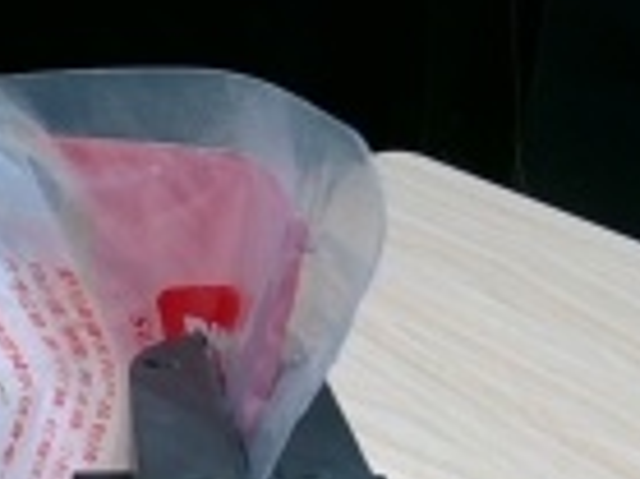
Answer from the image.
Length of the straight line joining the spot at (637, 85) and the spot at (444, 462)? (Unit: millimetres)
1233 millimetres.
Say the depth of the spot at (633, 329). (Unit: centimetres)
53.7 centimetres.
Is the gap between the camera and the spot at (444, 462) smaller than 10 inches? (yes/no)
No.
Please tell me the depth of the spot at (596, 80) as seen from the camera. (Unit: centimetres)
157.5 centimetres.
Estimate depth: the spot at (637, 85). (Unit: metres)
1.561 metres.
